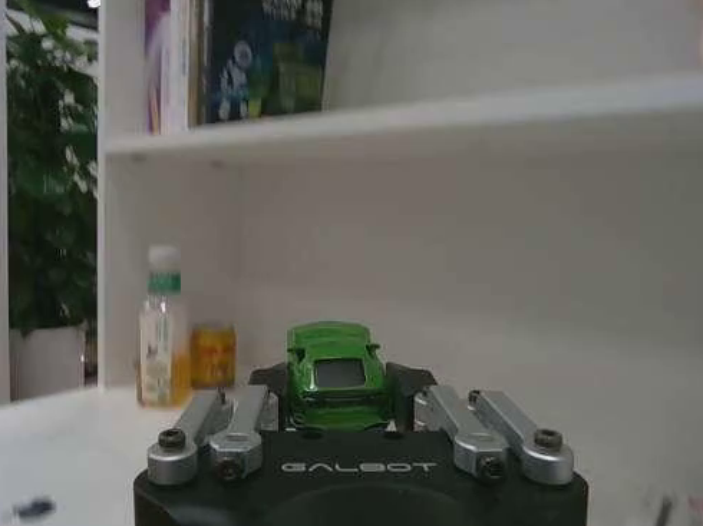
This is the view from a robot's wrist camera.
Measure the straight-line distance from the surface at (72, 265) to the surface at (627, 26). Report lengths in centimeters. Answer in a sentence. The estimated distance from the surface at (627, 26) to the surface at (72, 265) is 224.0 centimeters.
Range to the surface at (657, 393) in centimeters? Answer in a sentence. The distance between the lens and the surface at (657, 393) is 55.9 centimeters.
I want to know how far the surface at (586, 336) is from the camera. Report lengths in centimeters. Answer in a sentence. The estimated depth of the surface at (586, 336) from the camera is 59.5 centimeters.
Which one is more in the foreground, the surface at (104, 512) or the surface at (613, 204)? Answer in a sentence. In this photo, of the surface at (104, 512) and the surface at (613, 204), the one closer to the camera is the surface at (104, 512).
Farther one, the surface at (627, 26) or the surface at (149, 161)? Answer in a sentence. Checking the surface at (627, 26) against the surface at (149, 161), the farther from the camera turns out to be the surface at (149, 161).
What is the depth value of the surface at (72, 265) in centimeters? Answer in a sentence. The distance between the lens and the surface at (72, 265) is 225.8 centimeters.
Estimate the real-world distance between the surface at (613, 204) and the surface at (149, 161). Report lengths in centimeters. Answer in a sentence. In the real scene, the surface at (613, 204) and the surface at (149, 161) are separated by 58.8 centimeters, point to point.
